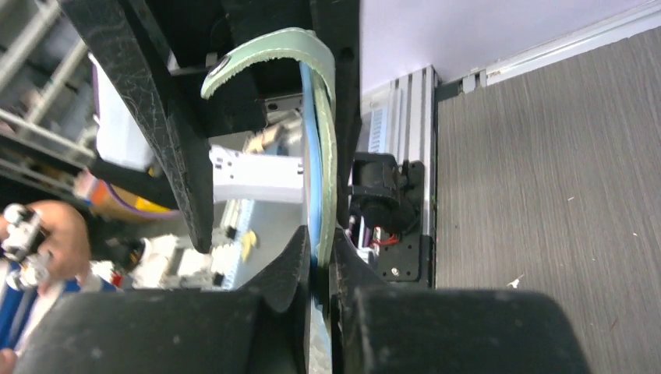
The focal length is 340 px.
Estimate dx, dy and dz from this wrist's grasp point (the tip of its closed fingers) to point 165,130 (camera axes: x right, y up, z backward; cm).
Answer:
(-6.7, 4.4, 0.4)

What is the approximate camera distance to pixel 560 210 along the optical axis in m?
0.400

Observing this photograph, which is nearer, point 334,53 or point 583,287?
point 334,53

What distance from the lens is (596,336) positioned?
1.091 ft

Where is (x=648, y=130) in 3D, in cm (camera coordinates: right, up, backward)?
(36.4, 6.9, -37.7)

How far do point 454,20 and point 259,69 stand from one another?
0.503 metres

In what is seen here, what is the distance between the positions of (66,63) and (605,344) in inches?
161.76

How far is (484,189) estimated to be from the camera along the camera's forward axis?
18.66 inches

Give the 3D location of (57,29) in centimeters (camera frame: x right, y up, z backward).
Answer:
(-254.5, 153.3, -315.4)

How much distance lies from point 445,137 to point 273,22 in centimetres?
46.2

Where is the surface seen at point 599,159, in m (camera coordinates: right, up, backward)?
(0.325, 0.038, -0.396)

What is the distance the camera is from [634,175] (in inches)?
14.50

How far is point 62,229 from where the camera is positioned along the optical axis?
722mm

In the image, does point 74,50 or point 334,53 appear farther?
point 74,50

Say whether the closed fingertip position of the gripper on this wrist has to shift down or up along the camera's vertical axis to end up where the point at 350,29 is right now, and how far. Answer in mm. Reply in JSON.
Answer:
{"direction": "up", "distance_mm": 86}

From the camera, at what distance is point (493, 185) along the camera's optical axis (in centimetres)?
46.8

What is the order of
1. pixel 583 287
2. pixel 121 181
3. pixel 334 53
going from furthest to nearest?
pixel 121 181 → pixel 583 287 → pixel 334 53

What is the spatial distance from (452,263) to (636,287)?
18.6 cm

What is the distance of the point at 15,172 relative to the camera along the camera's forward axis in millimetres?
3288

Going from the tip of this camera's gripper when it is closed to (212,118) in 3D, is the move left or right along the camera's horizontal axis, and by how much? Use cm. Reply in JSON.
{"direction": "left", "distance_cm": 6.0}

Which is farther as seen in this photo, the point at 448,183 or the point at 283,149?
the point at 283,149

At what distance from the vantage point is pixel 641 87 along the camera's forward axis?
0.401m

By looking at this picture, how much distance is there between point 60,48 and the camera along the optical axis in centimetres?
316.1

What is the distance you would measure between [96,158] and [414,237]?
1.389 ft

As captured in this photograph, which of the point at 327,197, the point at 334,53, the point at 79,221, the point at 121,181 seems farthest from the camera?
the point at 79,221

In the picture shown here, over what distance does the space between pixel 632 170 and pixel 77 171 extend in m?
4.037

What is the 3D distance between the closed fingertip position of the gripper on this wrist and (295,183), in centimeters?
28.2
